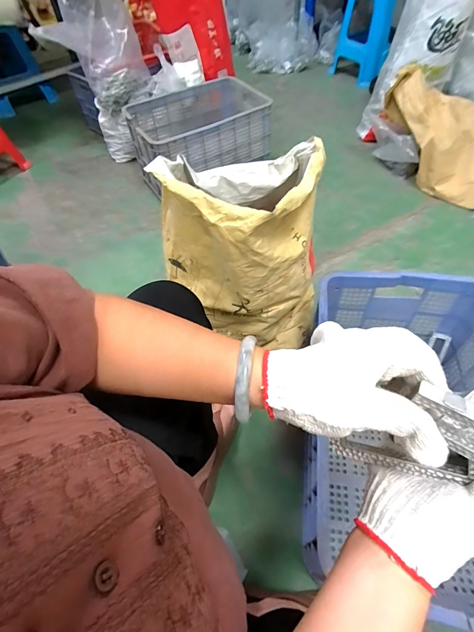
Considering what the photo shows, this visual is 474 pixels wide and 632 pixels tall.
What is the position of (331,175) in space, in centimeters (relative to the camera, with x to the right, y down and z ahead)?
(40.8, -61.0, 140.4)

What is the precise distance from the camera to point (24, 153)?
175.8 centimetres

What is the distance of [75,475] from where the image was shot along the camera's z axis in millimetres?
185

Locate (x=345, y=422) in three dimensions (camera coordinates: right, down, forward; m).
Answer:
(0.071, 0.070, 0.221)

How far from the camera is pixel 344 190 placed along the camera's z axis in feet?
4.417

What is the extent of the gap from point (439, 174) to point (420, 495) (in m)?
1.300

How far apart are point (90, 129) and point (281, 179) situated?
1.631m

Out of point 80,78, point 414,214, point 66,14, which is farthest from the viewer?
point 80,78

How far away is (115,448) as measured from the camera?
221 millimetres

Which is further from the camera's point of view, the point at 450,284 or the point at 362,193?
the point at 362,193

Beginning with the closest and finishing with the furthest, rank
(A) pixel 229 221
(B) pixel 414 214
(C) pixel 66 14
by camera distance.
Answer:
1. (A) pixel 229 221
2. (B) pixel 414 214
3. (C) pixel 66 14

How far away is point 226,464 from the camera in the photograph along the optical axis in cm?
77.6

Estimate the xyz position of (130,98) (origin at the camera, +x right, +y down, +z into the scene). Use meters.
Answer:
(-0.476, -0.975, 1.439)

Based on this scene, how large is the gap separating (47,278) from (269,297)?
412mm

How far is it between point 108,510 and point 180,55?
1784 millimetres

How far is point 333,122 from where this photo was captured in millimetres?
1743

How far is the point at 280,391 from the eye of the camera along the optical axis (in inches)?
9.19

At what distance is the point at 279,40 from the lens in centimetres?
218.1

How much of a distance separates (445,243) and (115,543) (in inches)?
49.49

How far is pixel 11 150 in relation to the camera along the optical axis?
60.38 inches

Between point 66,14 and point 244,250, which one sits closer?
point 244,250

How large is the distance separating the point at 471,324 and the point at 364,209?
690 mm

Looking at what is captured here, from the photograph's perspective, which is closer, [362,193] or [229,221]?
[229,221]
